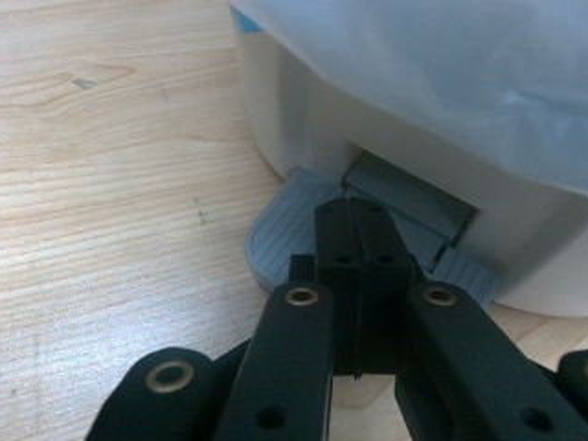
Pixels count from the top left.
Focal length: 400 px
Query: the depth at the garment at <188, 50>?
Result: Not visible.
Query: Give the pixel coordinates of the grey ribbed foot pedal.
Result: <289, 236>
